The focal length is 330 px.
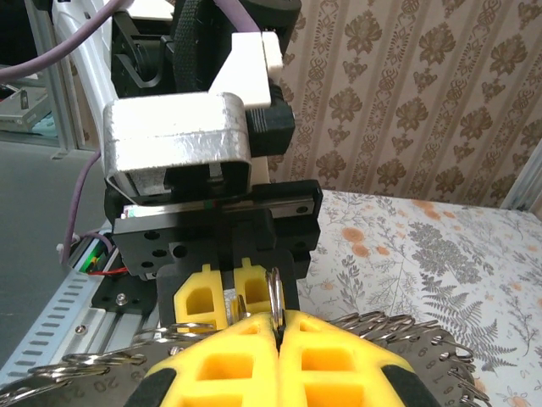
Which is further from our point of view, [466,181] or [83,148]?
[466,181]

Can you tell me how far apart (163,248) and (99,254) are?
36.9cm

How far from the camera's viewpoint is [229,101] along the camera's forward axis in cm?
9.6

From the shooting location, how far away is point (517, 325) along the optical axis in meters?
0.443

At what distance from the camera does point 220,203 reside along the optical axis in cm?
15.1

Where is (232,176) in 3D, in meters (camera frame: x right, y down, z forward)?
(-0.014, -0.009, 0.111)

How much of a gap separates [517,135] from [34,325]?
0.908 meters

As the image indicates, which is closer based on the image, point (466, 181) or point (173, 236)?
point (173, 236)

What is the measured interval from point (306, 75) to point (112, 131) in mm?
604

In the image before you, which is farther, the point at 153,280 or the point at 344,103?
the point at 344,103

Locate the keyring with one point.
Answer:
(275, 297)

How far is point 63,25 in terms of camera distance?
1.165ft

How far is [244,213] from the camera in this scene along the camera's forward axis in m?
0.150

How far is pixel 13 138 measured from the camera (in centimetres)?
69.2

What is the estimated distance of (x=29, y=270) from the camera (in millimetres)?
415

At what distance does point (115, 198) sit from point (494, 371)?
0.476m

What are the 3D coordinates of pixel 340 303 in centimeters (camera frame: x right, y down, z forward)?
(8.8, 13.2, 43.7)

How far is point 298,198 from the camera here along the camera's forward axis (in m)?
0.162
